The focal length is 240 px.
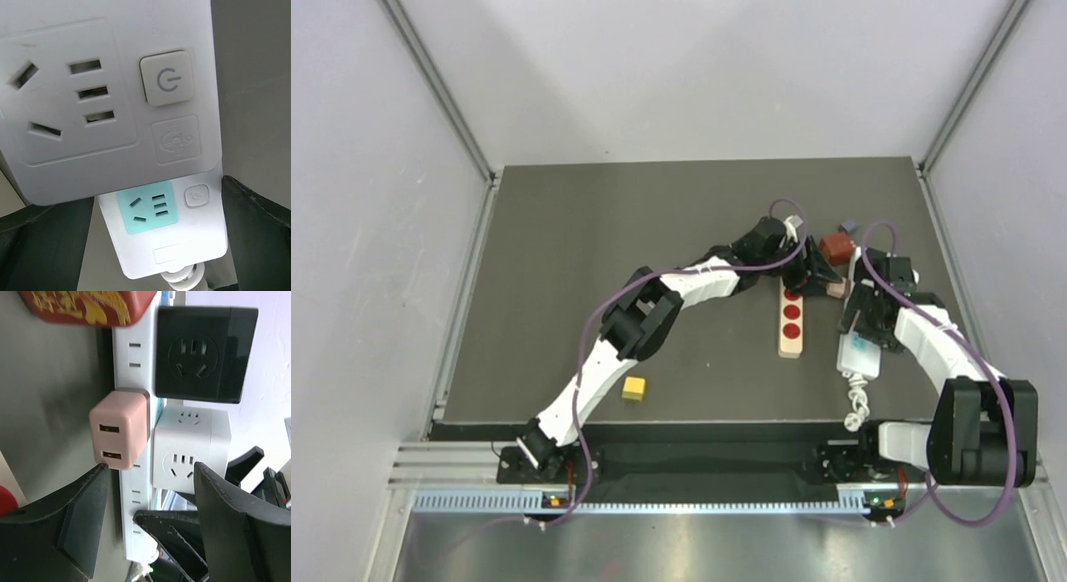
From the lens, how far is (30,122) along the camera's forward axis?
0.08 metres

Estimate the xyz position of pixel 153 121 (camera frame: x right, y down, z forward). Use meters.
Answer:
(0.003, -0.008, 0.085)

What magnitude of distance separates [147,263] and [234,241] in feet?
0.24

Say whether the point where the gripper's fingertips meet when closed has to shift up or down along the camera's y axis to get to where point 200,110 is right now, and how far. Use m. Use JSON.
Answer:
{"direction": "up", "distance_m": 0.034}

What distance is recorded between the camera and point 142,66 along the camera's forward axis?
0.252 feet

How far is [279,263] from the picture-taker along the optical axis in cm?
7.2

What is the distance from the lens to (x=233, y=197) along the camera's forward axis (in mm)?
119

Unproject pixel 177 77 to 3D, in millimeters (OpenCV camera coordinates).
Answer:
(11, -23, 79)

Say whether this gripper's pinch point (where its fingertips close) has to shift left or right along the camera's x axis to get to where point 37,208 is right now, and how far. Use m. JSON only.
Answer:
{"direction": "left", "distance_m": 0.050}

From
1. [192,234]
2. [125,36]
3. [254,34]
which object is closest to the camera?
[125,36]

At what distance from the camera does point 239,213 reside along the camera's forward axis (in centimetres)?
11.0

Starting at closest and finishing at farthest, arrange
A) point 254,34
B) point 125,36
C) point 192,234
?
point 125,36 → point 254,34 → point 192,234

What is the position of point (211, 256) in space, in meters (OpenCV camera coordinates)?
(0.047, 0.080, 0.166)

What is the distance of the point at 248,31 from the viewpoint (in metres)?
0.13

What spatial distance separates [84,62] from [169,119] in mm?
34

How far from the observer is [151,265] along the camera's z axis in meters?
0.17

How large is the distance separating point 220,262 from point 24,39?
0.23 metres

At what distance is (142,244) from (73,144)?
10.2cm

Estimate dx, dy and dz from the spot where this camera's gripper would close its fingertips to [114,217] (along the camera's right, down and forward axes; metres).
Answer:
(-0.027, 0.023, 0.000)

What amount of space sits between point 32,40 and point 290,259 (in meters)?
0.10

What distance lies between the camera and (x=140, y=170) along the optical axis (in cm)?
9.1

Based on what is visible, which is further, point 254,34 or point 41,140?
point 254,34

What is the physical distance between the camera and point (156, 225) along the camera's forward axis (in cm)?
15.2

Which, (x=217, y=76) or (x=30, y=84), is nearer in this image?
(x=30, y=84)

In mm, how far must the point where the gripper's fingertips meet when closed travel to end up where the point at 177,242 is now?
47

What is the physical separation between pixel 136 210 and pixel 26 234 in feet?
0.26

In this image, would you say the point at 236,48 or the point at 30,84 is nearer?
the point at 30,84
